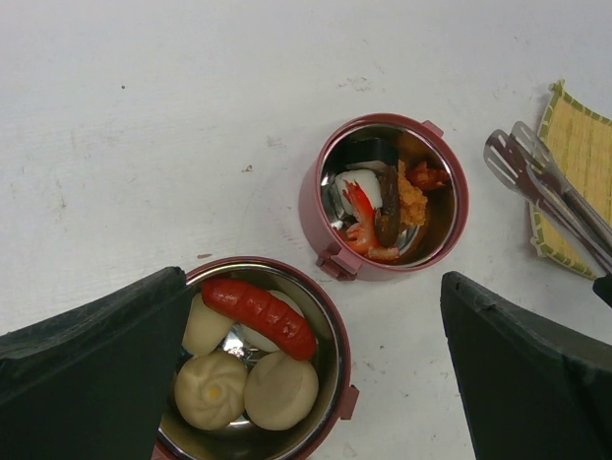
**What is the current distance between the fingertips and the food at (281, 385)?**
about 19.4 centimetres

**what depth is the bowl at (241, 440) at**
about 31.2 centimetres

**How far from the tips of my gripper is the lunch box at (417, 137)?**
about 28.6 centimetres

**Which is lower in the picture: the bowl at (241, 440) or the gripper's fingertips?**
the bowl at (241, 440)

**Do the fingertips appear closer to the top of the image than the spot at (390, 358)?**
yes

